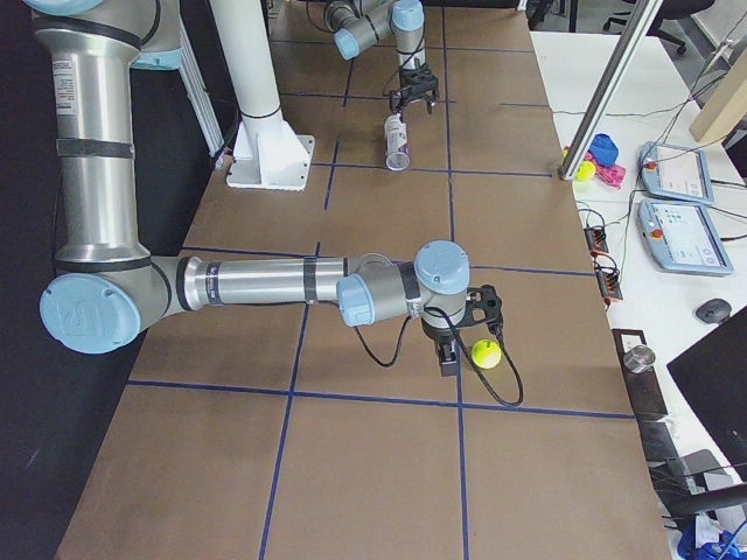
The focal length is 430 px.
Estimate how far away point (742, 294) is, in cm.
131.3
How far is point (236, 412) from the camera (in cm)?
99.8
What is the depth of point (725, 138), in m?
1.720
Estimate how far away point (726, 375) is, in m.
0.851
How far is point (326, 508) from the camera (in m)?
0.884
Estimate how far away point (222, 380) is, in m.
1.038
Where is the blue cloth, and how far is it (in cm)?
(604, 149), 165.8 cm
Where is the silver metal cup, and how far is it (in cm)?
(637, 358), 108.0 cm
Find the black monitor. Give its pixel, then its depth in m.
(712, 372), 0.883 m
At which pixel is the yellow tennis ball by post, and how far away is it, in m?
(586, 169), 1.552 m
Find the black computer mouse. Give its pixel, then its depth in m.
(716, 309), 1.243 m
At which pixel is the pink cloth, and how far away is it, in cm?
(614, 175), 157.1 cm
